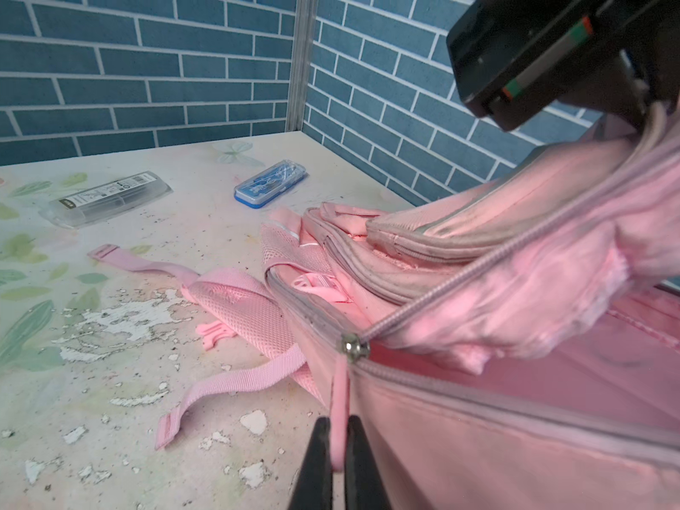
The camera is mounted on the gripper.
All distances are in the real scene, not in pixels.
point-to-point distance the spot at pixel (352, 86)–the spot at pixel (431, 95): 192 mm
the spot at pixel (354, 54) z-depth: 623 mm
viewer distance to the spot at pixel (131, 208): 392 mm
